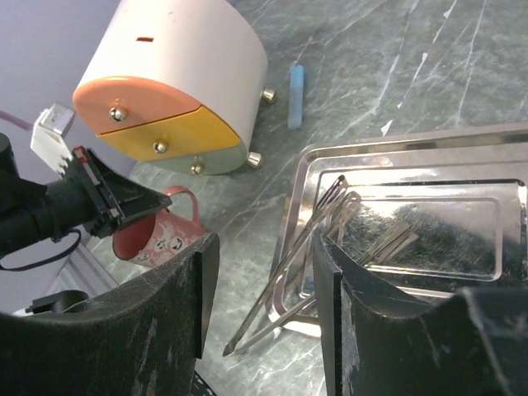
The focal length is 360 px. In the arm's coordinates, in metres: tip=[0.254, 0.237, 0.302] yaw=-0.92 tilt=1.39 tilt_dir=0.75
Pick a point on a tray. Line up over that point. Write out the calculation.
Tray: pixel (495, 189)
Going straight down, the gripper lands at: (416, 328)
Offset right in the picture ≈ 0.107 m
Offset up in the picture ≈ 0.134 m
Picture right, in the arm's axes = (cos(yaw), sin(yaw)) = (cos(-0.92), sin(-0.92)) = (0.606, -0.796)
Picture up, in the arm's axes = (-sin(yaw), cos(yaw)) = (0.796, 0.606)
Move = offset right · picture right + offset up · picture up = 0.107 · (0.606, -0.796) + 0.134 · (0.796, 0.606) = (0.172, -0.004) m
Target = tip + move = (0.254, 0.237) + (0.172, -0.004) = (0.426, 0.233) m
Distance to move = √(0.172² + (-0.004)²) = 0.172 m
Lined up to begin with (within 0.02 m)? 0.172 ≥ 0.02, so no
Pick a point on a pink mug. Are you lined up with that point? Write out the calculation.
Pink mug: pixel (148, 242)
Going straight down, the gripper lands at: (416, 328)
Offset right in the picture ≈ -0.310 m
Offset up in the picture ≈ 0.121 m
Picture right, in the arm's axes = (cos(yaw), sin(yaw)) = (cos(-0.92), sin(-0.92)) = (0.606, -0.796)
Picture up, in the arm's axes = (-sin(yaw), cos(yaw)) = (0.796, 0.606)
Move = offset right · picture right + offset up · picture up = -0.310 · (0.606, -0.796) + 0.121 · (0.796, 0.606) = (-0.092, 0.320) m
Target = tip + move = (0.254, 0.237) + (-0.092, 0.320) = (0.162, 0.557) m
Distance to move = √((-0.092)² + 0.320²) = 0.333 m
Lined up (within 0.02 m)? 0.333 ≥ 0.02, so no
